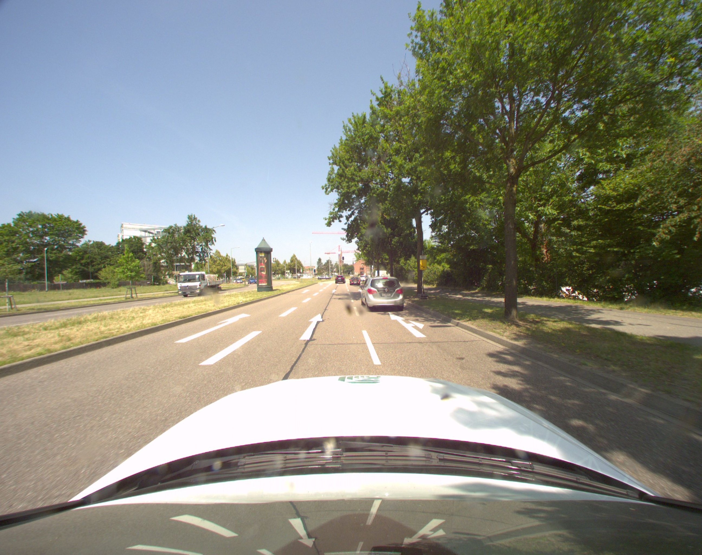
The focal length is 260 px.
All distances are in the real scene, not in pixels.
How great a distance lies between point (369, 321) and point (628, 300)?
35.0 ft

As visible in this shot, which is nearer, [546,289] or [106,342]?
[106,342]

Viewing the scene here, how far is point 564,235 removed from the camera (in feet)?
43.7

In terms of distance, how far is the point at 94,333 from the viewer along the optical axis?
6.46m

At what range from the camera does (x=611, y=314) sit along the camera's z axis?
8386 mm

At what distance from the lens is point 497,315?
8.83 meters

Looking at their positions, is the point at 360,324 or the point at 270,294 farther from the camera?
the point at 270,294

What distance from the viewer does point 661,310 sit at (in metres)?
8.24

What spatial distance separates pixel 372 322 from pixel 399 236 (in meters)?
17.6

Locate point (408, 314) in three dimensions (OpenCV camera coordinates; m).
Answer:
(2.12, 1.55, 10.69)

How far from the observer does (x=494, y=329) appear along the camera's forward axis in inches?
269

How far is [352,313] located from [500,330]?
600cm

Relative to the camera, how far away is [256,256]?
26.1m

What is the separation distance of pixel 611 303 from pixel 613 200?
479 centimetres

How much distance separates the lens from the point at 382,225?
2377 centimetres

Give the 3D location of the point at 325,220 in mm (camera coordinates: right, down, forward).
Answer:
(-2334, -4234, 20471)

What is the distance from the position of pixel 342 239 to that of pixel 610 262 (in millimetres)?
14518

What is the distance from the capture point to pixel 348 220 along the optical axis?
793 inches

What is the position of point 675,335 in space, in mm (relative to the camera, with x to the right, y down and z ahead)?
(6899, 1267, 5671)

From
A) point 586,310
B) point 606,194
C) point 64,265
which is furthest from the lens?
point 64,265

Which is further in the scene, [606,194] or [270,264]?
[270,264]

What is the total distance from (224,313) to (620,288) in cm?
1675

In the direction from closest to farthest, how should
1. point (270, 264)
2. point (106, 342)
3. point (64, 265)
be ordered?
point (106, 342) → point (270, 264) → point (64, 265)
